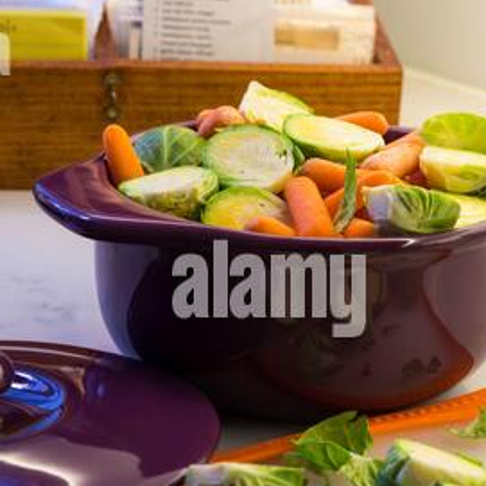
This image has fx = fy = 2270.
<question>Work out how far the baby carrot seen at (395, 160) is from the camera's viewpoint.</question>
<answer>About 99.3cm.</answer>
